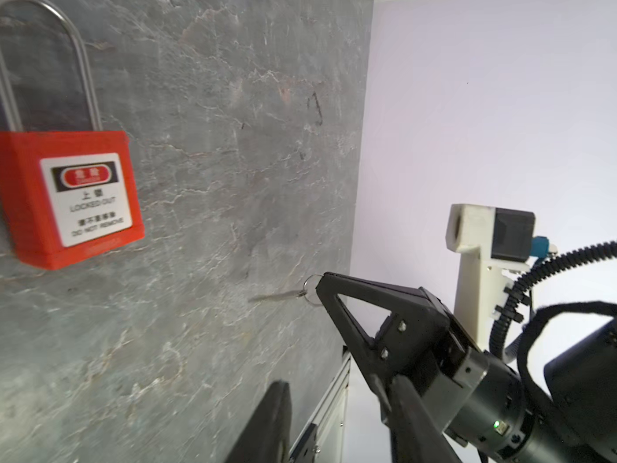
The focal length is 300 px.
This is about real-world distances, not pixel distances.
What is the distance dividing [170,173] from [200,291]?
78mm

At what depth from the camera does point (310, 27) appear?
323 mm

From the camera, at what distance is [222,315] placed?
9.35 inches

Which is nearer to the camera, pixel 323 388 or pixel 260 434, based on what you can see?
pixel 260 434

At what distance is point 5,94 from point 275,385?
0.443 ft

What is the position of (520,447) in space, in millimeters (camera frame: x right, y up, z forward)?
(129, -123, 171)

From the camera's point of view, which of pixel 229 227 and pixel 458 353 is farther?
pixel 229 227

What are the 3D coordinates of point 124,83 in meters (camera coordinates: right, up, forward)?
(-0.088, 0.068, 0.152)

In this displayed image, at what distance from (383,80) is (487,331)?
1.780 feet

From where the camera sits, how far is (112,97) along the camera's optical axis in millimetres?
148

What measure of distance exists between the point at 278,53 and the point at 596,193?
577 mm

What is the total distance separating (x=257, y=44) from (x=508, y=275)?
0.825 feet

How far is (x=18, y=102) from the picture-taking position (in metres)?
0.12

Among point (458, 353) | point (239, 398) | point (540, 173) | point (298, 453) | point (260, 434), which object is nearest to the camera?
point (260, 434)

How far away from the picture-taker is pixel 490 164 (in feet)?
1.76

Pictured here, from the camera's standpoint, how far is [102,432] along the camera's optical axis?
0.16 metres

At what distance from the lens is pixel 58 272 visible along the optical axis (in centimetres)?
13.7

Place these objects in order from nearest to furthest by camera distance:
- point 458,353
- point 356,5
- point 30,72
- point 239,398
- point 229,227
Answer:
point 30,72 → point 458,353 → point 229,227 → point 239,398 → point 356,5

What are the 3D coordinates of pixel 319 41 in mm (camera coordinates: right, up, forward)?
(14, 208, 347)

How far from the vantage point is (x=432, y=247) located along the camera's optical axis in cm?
58.6

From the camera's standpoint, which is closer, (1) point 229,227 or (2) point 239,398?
(1) point 229,227

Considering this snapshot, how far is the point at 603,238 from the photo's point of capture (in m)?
0.48

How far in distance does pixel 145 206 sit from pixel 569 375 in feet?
0.84
